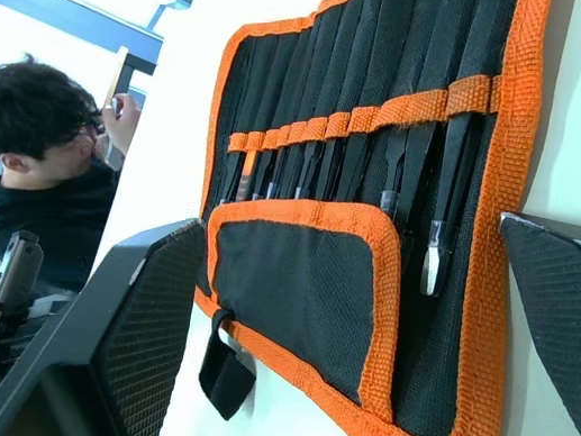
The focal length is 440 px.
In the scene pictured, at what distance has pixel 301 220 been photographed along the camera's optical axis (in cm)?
17.2

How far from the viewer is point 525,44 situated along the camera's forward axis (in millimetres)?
105

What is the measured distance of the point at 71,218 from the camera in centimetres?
97.0

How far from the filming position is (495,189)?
104 millimetres

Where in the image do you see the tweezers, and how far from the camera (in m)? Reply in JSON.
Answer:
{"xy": [442, 202], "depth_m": 0.116}

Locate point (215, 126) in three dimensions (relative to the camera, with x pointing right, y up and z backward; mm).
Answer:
(-46, 57, -278)

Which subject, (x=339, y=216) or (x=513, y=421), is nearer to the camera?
(x=513, y=421)

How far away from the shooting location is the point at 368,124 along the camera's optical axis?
0.155m

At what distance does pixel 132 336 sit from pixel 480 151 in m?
0.092

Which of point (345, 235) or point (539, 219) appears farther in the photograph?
point (345, 235)

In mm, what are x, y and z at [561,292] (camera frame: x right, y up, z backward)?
(48, -13, -77)

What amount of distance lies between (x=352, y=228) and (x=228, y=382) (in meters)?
0.094

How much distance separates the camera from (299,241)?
0.173 metres

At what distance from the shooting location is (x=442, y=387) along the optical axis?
107 mm

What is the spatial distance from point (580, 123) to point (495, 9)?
41mm

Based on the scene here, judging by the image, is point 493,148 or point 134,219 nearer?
point 493,148

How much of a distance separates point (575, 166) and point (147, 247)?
0.093 metres

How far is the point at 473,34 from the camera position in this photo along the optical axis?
12.1 cm
